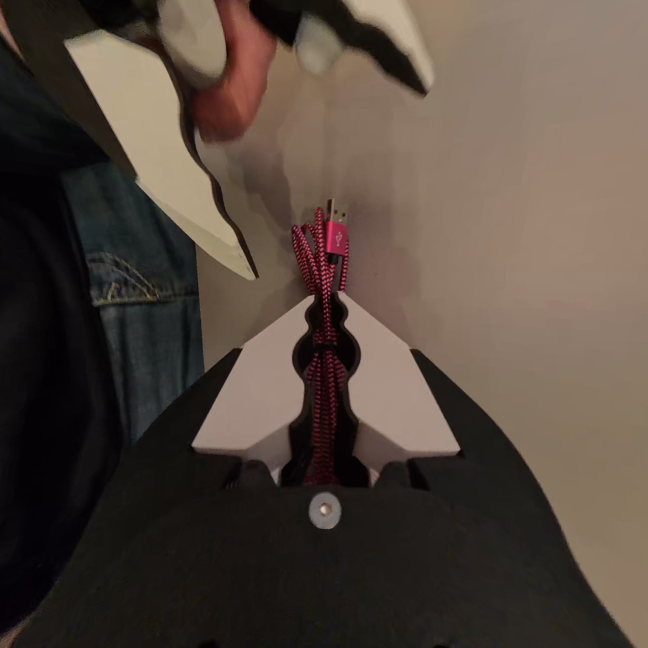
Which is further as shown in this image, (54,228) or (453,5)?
(54,228)

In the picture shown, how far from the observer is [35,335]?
0.19 metres

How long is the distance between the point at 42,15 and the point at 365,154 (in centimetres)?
15.9

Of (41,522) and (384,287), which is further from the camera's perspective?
(41,522)

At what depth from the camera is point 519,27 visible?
0.577 feet

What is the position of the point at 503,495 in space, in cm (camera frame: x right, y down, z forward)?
(3.7, 3.5, 5.6)

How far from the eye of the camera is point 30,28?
0.08 m

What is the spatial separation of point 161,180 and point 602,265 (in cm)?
20.2

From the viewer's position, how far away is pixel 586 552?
0.369ft

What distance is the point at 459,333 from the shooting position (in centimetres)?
14.7

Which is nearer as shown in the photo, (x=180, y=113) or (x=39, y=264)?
(x=180, y=113)

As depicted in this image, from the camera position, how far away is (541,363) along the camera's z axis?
0.435 ft

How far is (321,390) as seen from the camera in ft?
0.47

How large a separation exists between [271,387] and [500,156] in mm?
187

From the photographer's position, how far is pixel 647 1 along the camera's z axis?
15.5 cm

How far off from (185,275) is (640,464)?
12.79 inches

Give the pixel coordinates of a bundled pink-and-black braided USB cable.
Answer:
(324, 277)

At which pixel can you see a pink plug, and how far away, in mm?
(337, 238), 149 mm

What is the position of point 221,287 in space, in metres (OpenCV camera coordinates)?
(-0.076, -0.027, 0.202)
